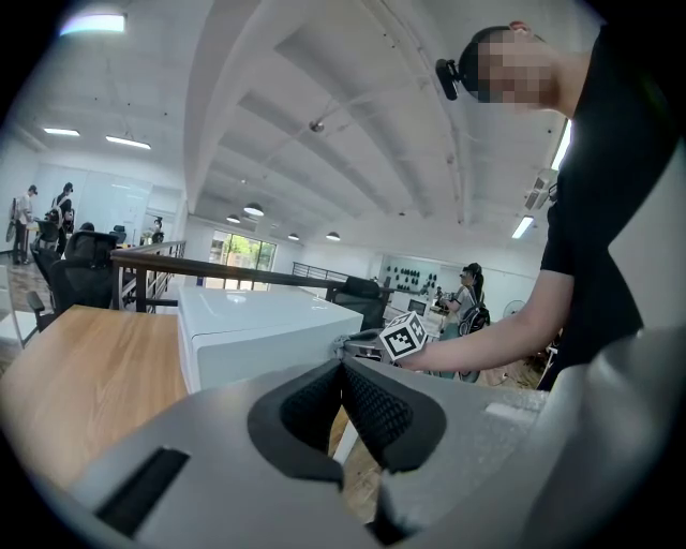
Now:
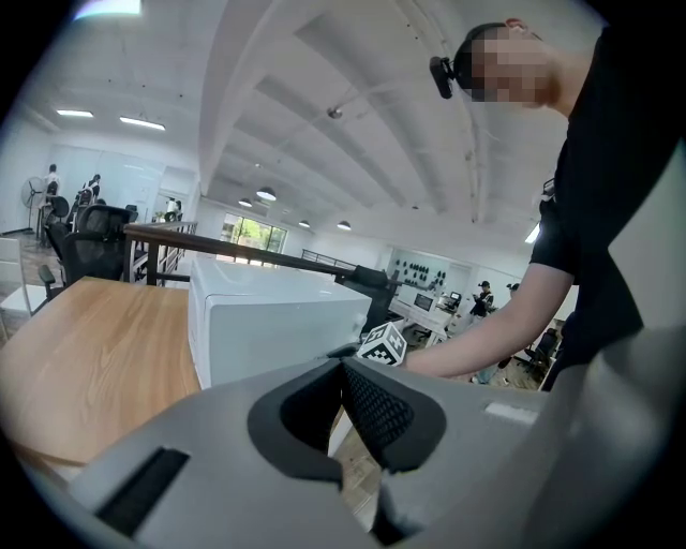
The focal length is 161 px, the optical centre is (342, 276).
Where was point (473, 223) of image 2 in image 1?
[459, 224]
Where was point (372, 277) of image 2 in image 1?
[364, 287]
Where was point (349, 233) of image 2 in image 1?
[339, 243]
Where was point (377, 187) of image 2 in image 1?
[363, 196]
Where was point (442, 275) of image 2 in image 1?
[433, 277]
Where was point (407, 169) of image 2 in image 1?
[391, 177]
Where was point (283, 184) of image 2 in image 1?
[270, 199]
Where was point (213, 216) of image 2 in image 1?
[202, 233]
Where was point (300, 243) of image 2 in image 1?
[290, 257]
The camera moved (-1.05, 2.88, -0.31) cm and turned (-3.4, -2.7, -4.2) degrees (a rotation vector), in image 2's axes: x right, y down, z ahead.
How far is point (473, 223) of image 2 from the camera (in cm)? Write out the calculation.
Same point in image 1: (459, 224)
Lens distortion: too large to triangulate
Estimated depth ≈ 406.7 cm
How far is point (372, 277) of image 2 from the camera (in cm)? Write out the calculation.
Same point in image 1: (364, 287)
Lens distortion: small
Without the rotation = (364, 287) rotated by (3.4, 2.7, 4.2) degrees = (371, 279)
Parallax in y = 279 - 277 = 2 px, too small to triangulate
Estimated depth ≈ 151.5 cm
